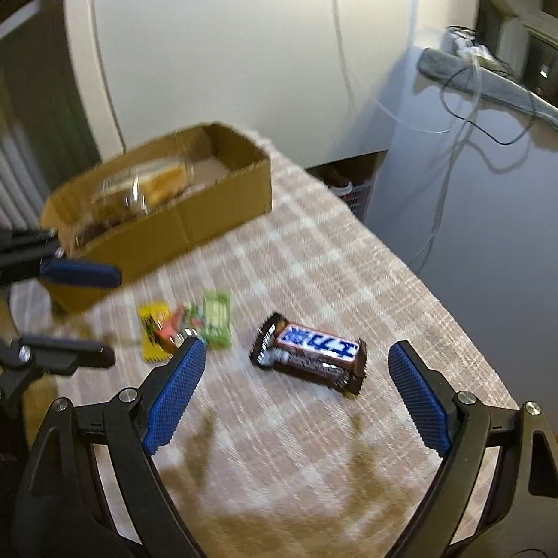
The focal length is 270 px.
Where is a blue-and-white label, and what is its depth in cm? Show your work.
Pixel: (308, 340)
Endpoints: (282, 332), (356, 353)
Size in pixels = √((356 − 282)² + (353 − 332)²) = 77 px
True size ≈ 5.3 cm
Distance from the camera = focal length × true size / size in pixels = 270 × 5.3 / 77 = 18.6 cm
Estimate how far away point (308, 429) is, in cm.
15.6
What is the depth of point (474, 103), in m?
0.361
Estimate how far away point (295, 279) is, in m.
0.230
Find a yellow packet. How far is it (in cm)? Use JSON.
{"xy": [150, 314], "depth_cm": 19.5}
